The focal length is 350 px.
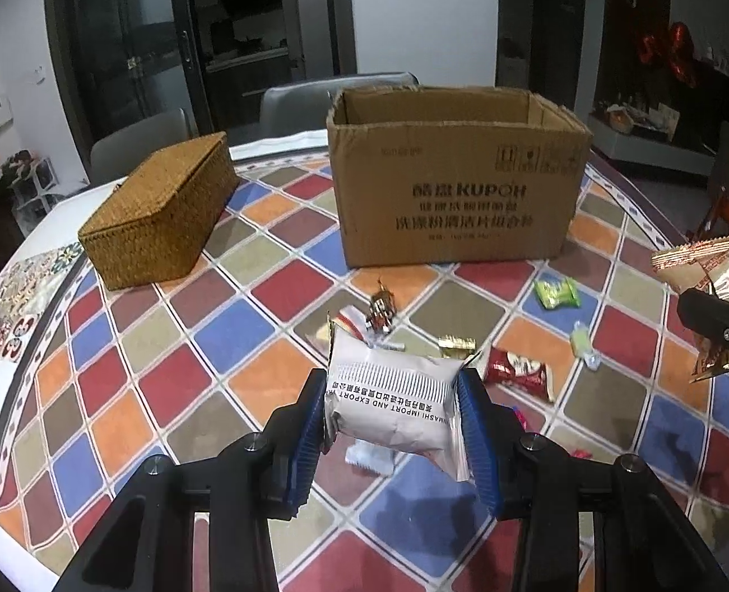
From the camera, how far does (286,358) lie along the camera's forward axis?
28.4 centimetres

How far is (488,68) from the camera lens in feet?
3.79

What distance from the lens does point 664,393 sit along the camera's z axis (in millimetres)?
205

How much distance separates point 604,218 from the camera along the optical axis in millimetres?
382

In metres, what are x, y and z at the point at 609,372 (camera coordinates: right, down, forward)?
(0.205, 0.066, 0.232)

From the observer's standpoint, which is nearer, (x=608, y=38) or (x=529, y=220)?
(x=529, y=220)

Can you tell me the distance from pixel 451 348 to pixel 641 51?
2.79 metres

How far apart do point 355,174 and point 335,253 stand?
0.12 metres

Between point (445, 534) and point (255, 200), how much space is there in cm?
47.6

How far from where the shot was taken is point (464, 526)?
0.576ft

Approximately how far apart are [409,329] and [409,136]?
0.16 meters

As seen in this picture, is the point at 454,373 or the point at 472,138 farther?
the point at 472,138

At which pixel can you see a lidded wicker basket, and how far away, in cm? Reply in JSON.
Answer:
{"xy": [162, 212], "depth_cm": 32.1}

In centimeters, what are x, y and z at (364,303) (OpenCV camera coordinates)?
(0.0, 0.7, 31.9)

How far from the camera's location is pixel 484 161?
0.834ft

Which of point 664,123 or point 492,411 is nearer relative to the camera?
point 492,411

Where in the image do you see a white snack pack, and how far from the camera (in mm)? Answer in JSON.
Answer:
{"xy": [397, 402], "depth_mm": 99}

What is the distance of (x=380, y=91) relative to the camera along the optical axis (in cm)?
33.9

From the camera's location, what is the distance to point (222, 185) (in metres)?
0.47
